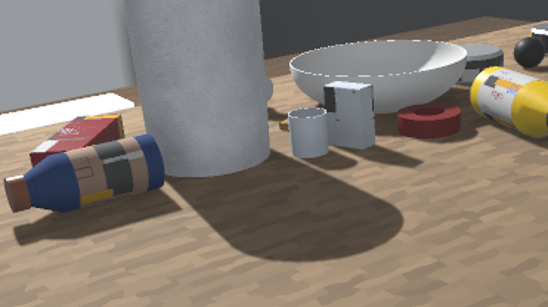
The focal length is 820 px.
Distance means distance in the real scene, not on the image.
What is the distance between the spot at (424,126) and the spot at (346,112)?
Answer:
3.2 inches
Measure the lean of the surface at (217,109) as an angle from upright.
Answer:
2 deg
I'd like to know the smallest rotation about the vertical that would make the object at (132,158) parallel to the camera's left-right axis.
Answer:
29 deg
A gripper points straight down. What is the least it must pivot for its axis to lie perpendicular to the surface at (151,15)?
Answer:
90 deg
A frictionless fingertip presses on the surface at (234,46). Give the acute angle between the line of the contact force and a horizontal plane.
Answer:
1 deg
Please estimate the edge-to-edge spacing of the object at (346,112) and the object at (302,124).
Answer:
0.3 inches
